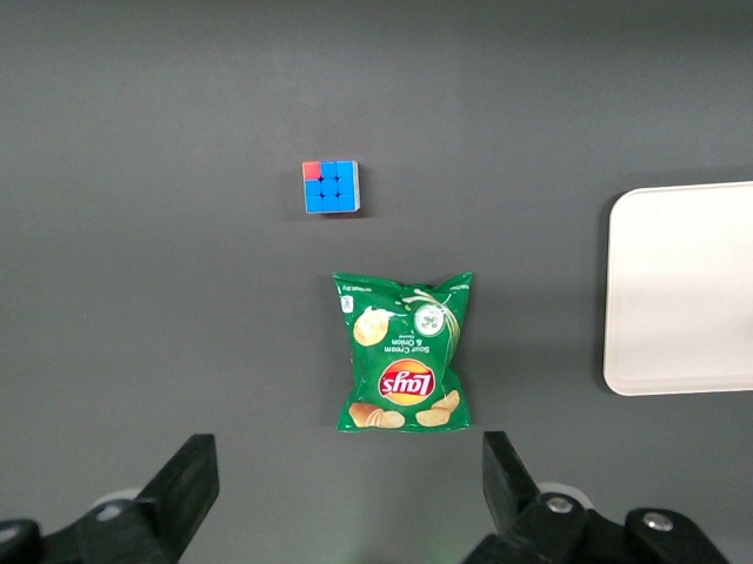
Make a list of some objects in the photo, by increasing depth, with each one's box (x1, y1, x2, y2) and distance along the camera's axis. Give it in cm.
1. rubik's cube: [302, 161, 360, 214], 49.4 cm
2. green chip bag: [334, 273, 472, 432], 52.9 cm
3. white tray: [604, 182, 753, 395], 56.5 cm

